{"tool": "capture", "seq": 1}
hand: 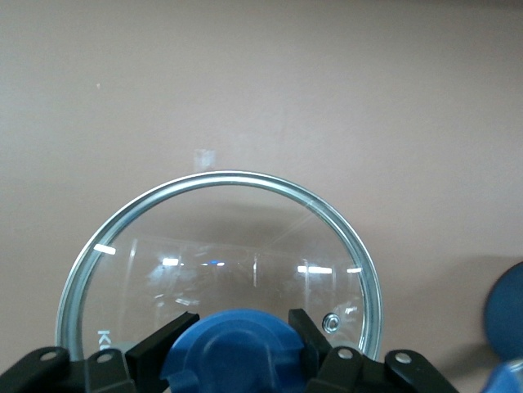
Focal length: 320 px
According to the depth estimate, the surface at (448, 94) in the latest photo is 0.375 m from the camera.
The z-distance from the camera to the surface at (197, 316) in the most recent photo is 0.154 m.
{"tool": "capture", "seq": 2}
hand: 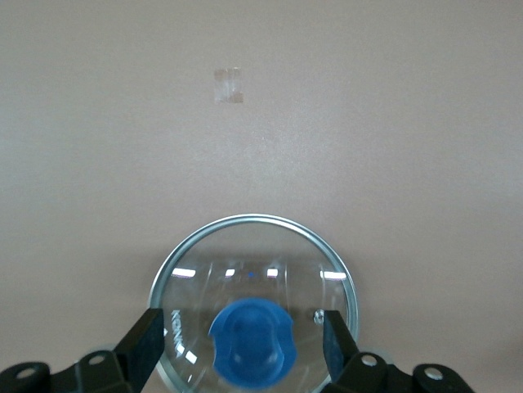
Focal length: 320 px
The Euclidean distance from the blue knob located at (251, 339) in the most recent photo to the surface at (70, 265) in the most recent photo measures 0.159 m.
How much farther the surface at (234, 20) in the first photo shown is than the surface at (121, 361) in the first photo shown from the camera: 0.268 m.
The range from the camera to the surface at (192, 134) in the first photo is 0.383 m.
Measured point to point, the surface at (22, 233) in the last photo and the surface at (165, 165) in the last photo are 0.130 m apart.
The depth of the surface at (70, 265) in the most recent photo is 0.258 m.
